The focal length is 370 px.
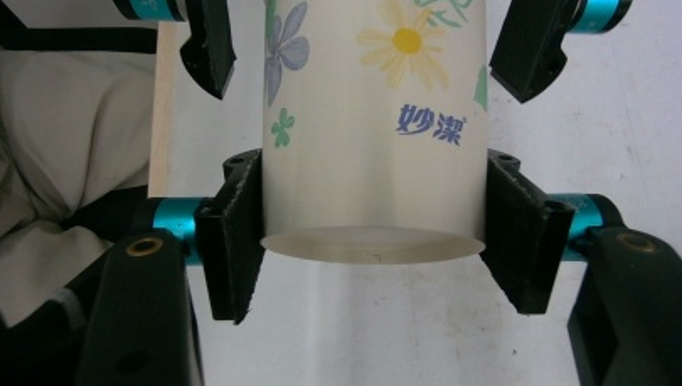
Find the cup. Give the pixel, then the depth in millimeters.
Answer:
(378, 120), 67 millimeters

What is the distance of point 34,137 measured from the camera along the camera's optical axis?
357mm

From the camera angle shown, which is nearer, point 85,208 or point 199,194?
point 199,194

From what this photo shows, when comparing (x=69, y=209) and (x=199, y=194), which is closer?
(x=199, y=194)

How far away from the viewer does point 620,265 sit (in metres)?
0.065

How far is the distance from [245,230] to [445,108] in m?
0.050

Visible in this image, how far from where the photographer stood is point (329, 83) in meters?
0.069

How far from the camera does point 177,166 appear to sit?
0.717 feet

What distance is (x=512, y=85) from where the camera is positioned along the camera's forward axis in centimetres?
11.7

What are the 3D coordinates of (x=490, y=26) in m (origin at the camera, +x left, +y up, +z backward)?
(-0.103, 0.115, -0.252)

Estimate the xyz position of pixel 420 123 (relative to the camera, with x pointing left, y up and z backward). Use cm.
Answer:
(-1.5, 1.3, -6.8)

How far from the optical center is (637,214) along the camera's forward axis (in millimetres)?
229

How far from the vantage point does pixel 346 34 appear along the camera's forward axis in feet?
0.223

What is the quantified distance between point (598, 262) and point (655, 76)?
0.872 ft

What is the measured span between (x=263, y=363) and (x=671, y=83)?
32.1cm

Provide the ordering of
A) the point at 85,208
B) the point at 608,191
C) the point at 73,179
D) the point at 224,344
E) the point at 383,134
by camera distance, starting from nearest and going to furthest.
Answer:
the point at 383,134 < the point at 224,344 < the point at 608,191 < the point at 73,179 < the point at 85,208

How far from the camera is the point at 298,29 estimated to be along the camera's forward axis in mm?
73
